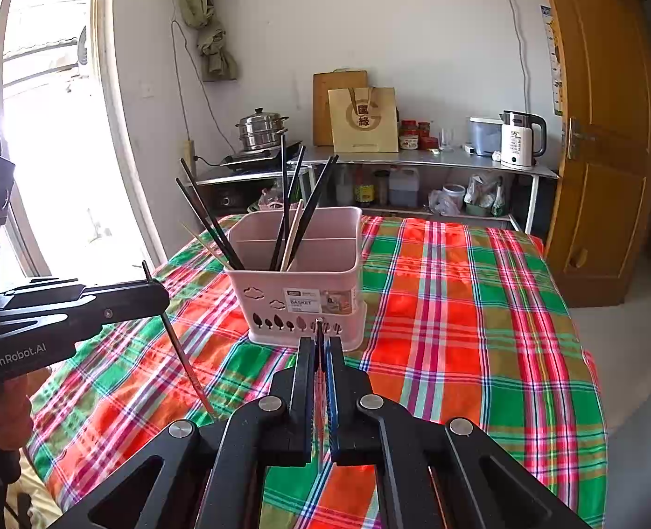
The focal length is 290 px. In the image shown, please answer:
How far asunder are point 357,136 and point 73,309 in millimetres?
1339

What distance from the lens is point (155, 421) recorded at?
0.246 m

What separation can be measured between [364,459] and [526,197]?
57.51 inches

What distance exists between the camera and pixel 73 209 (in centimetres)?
246.9

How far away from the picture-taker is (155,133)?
45.77 inches

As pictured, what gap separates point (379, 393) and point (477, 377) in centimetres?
10.8

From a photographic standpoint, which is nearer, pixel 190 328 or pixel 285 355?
pixel 285 355

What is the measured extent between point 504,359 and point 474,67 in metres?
1.507

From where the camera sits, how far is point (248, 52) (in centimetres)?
136.3

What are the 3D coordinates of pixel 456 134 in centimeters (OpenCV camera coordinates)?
(70.1, -69.7, 130.5)

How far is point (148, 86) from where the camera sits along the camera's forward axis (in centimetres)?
103.4

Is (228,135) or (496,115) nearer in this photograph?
(496,115)

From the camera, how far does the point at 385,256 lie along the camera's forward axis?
491 millimetres

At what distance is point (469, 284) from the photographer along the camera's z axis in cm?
39.7

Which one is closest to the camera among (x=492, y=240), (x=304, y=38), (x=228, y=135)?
(x=492, y=240)

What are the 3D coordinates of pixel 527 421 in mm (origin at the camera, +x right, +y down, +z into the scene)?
(200, 151, 198)

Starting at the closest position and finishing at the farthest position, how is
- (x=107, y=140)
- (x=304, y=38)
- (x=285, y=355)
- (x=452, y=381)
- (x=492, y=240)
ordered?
(x=452, y=381), (x=285, y=355), (x=492, y=240), (x=107, y=140), (x=304, y=38)

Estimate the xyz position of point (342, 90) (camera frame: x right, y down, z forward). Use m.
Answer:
(0.082, -0.794, 1.135)

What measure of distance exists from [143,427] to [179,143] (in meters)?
1.486

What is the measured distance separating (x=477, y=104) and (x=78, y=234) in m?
4.330

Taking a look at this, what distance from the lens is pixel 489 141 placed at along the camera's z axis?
1.095 metres

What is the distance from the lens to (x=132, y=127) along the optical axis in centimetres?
103.6

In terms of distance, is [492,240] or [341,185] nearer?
[492,240]
